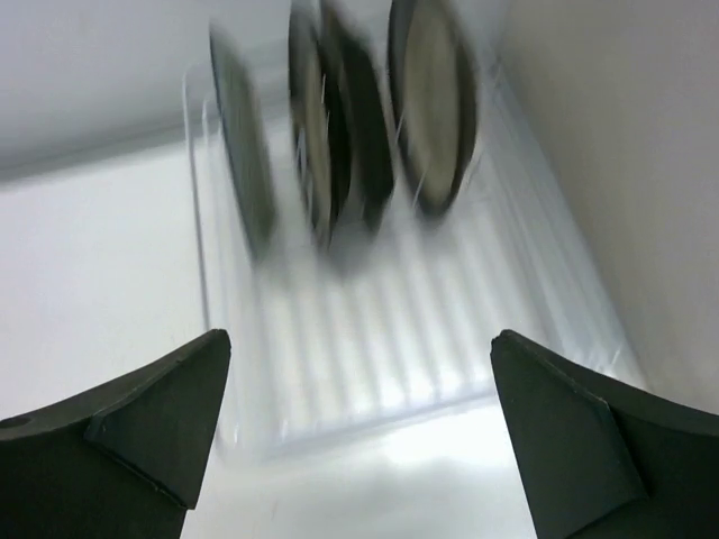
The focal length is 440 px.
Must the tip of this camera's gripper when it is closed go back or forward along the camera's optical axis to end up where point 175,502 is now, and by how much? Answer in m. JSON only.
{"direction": "back", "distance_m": 0.043}

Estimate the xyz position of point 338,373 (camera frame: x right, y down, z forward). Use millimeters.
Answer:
(-28, 96, 432)

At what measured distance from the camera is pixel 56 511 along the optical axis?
6.6cm

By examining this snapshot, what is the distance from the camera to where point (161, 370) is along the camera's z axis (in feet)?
0.341

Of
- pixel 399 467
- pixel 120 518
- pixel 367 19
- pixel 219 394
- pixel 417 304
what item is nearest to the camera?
pixel 120 518

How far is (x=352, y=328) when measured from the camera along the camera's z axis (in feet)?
1.463

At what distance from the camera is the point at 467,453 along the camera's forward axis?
395mm

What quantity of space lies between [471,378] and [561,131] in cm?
29.0

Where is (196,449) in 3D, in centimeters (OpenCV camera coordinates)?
(-4.6, 4.7, 11.8)

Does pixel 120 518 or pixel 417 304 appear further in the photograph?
pixel 417 304

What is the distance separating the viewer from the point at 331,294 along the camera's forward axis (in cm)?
46.2

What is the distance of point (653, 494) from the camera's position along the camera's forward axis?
0.222 ft

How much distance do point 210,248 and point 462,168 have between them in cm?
29.8

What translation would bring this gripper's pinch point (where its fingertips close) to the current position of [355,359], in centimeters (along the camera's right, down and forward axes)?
(-0.9, 6.2, 28.6)

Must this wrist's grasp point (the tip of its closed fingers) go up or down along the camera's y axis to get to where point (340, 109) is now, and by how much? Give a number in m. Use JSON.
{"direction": "up", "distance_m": 0.143}

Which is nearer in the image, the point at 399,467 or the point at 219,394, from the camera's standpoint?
the point at 219,394

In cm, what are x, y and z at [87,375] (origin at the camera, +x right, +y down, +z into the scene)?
(-29.6, 10.6, 46.2)

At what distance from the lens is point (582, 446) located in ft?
0.291

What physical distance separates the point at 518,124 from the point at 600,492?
49.5 centimetres

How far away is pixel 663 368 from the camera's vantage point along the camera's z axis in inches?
16.17

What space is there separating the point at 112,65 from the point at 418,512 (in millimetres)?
612

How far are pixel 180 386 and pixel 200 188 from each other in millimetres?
471

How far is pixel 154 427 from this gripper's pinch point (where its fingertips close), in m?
0.070

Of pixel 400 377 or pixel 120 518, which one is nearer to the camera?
pixel 120 518

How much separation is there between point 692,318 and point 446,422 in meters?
0.226

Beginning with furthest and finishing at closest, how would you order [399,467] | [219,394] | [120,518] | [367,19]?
[367,19] → [399,467] → [219,394] → [120,518]

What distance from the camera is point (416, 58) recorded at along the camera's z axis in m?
0.413
